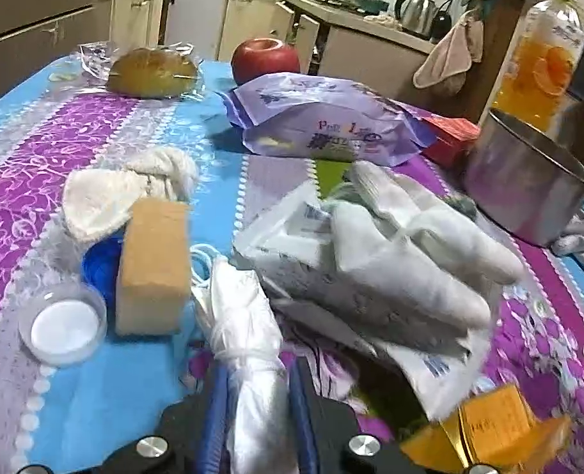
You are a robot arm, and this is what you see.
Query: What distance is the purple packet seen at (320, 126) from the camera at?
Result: 0.319 meters
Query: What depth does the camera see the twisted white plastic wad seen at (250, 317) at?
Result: 0.127 meters
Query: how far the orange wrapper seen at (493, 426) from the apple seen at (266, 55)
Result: 0.408 meters
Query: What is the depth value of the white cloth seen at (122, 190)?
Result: 0.192 meters
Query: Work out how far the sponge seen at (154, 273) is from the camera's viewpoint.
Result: 0.145 meters
